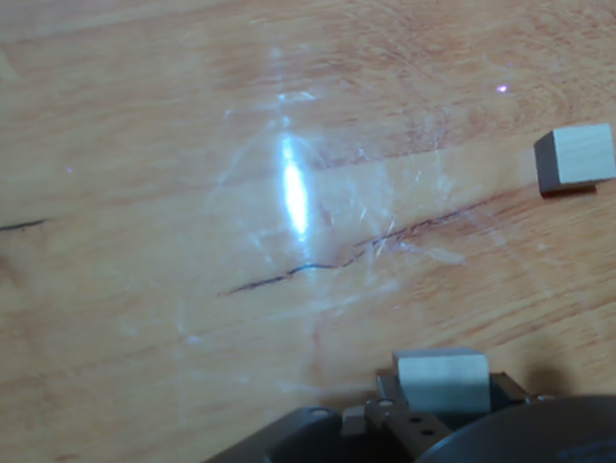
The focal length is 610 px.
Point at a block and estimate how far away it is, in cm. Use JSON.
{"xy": [574, 154], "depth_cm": 32.0}
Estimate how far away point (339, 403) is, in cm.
33.6
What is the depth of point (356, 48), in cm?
35.0
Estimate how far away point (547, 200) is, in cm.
34.8
